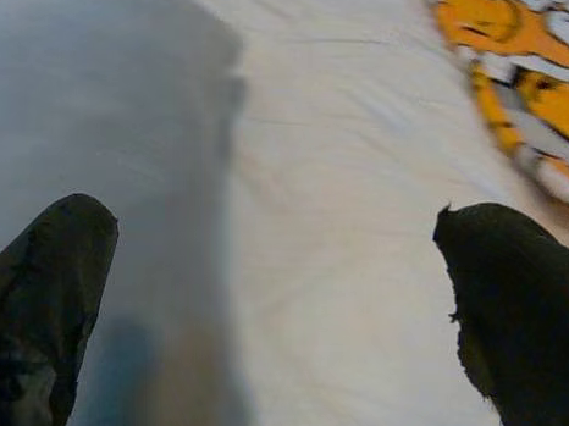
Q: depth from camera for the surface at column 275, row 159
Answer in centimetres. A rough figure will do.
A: 38 centimetres or so.
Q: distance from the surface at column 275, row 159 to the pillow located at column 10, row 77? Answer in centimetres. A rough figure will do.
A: Roughly 23 centimetres.
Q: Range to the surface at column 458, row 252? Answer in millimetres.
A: Approximately 98 millimetres.
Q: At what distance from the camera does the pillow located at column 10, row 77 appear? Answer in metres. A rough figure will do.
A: Roughly 0.17 metres.
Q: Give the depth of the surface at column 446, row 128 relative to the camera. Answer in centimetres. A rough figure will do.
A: Looks like 43 centimetres.
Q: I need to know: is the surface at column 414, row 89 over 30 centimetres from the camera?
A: Yes.
